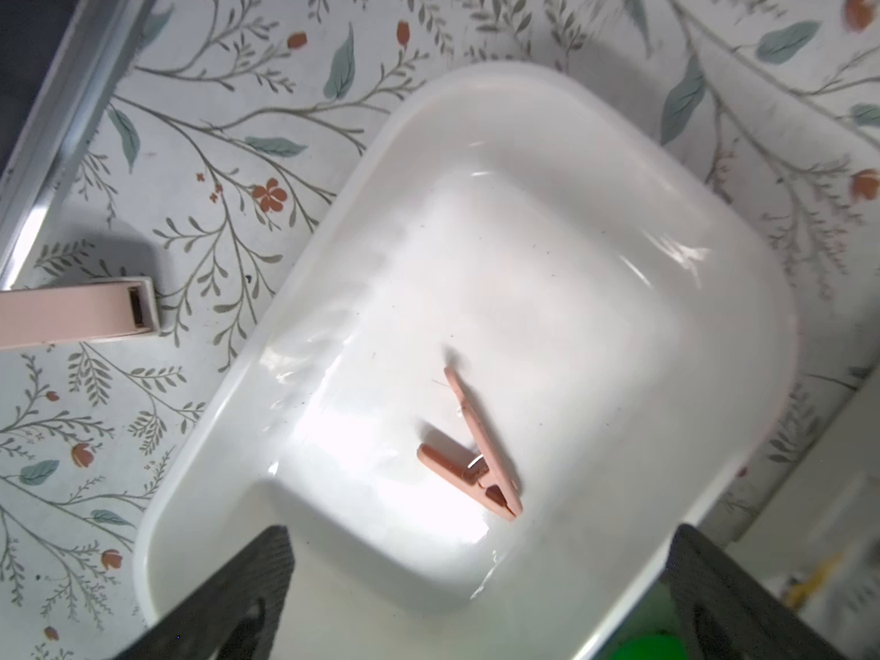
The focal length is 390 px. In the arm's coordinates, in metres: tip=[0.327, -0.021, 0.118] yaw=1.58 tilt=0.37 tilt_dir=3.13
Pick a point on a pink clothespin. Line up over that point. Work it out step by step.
Pink clothespin: pixel (483, 479)
Going straight down, the gripper lands at: (475, 420)
Gap right in the picture ≈ 0.004 m
Gap up in the picture ≈ -0.028 m
Picture right, in the arm's axes = (cos(yaw), sin(yaw)) = (cos(1.58), sin(1.58)) = (-0.009, 1.000)
Picture up, in the arm's axes = (-sin(yaw), cos(yaw)) = (-1.000, -0.009)
Move = gap right · picture right + gap up · picture up = 0.004 · (-0.009, 1.000) + (-0.028) · (-1.000, -0.009) = (0.028, 0.004) m
Goal = tip + move = (0.327, -0.021) + (0.028, 0.004) = (0.355, -0.017) m
Length of the move = √(0.028² + 0.004²) = 0.028 m
Already lined up (within 0.02 m)? 0.028 ≥ 0.02, so no
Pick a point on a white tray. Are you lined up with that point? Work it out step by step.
White tray: pixel (521, 240)
Going straight down, the gripper lands at: (475, 420)
Gap right in the picture ≈ 0.023 m
Gap up in the picture ≈ 0.080 m
Picture right, in the arm's axes = (cos(yaw), sin(yaw)) = (cos(1.58), sin(1.58)) = (-0.009, 1.000)
Picture up, in the arm's axes = (-sin(yaw), cos(yaw)) = (-1.000, -0.009)
Move = gap right · picture right + gap up · picture up = 0.023 · (-0.009, 1.000) + 0.080 · (-1.000, -0.009) = (-0.080, 0.022) m
Goal = tip + move = (0.327, -0.021) + (-0.080, 0.022) = (0.247, 0.001) m
Length of the move = √((-0.080)² + 0.022²) = 0.083 m
Lined up (within 0.02 m)? 0.083 ≥ 0.02, so no
